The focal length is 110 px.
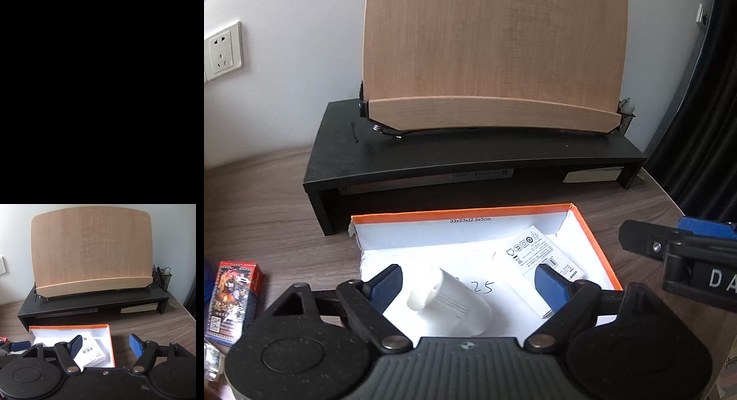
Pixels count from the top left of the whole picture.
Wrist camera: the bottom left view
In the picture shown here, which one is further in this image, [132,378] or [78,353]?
[78,353]

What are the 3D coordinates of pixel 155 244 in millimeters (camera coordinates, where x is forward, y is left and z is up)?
(424, -255, 270)

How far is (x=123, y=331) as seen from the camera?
319 millimetres

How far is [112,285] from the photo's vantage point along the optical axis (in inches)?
13.39

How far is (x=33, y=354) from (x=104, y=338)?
0.24m

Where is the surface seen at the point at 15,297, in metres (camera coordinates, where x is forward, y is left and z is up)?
(0.471, 0.435, 0.031)

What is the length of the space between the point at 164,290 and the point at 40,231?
1.837ft

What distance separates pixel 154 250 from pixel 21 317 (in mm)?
591

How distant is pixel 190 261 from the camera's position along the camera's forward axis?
47.8 centimetres

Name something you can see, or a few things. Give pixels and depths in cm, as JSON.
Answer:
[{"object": "bare desk", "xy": [157, 326], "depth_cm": 32.4}]

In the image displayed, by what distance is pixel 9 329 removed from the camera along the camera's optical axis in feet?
1.09

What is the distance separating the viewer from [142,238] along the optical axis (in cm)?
30.4

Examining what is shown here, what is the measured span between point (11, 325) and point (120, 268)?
0.46 metres

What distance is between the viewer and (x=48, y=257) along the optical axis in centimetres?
29.7

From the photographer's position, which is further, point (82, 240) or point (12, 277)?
point (12, 277)

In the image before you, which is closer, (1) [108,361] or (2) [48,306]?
(1) [108,361]

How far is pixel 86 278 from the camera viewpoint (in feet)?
1.10

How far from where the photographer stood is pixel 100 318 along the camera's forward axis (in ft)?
1.20
